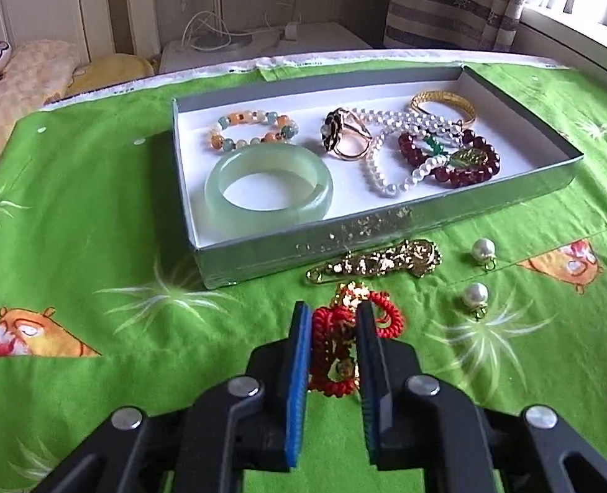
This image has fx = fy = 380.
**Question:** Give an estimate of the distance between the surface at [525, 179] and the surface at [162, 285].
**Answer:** roughly 23.6 cm

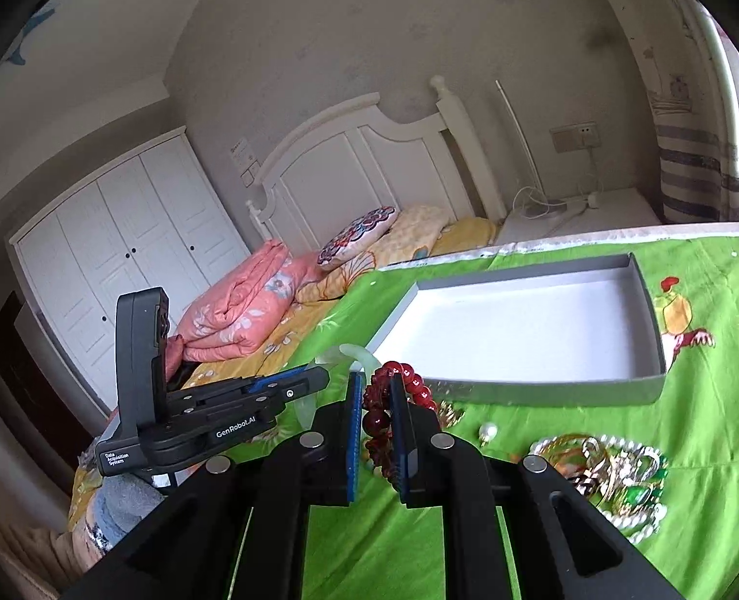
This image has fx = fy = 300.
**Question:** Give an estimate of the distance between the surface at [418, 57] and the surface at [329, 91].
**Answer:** roughly 46.0 cm

